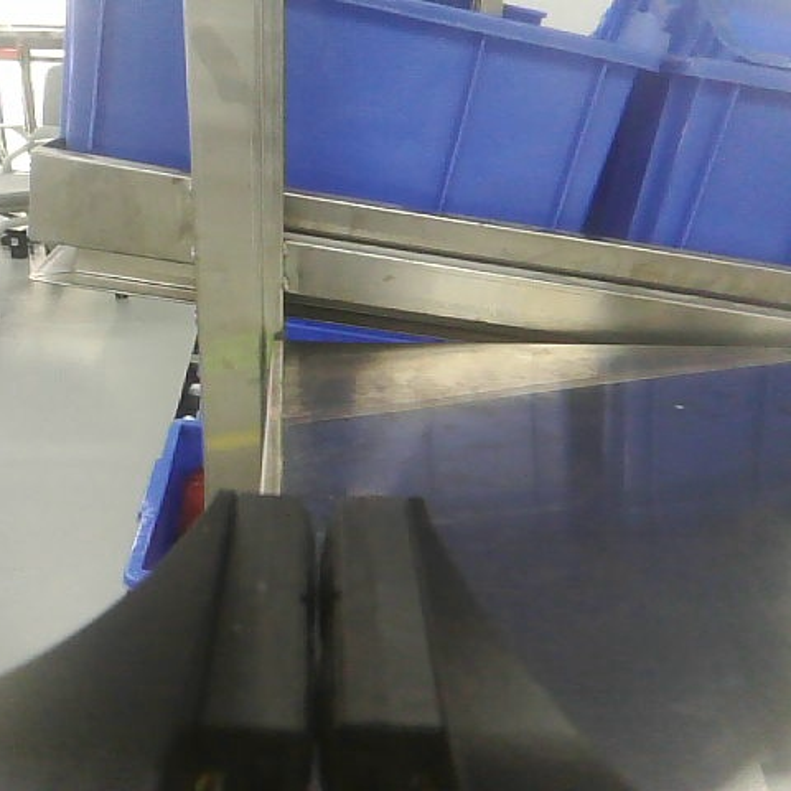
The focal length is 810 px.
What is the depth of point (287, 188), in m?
0.634
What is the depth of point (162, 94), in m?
0.638
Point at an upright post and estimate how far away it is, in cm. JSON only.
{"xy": [236, 248], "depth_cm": 58.1}
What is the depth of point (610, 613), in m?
0.320
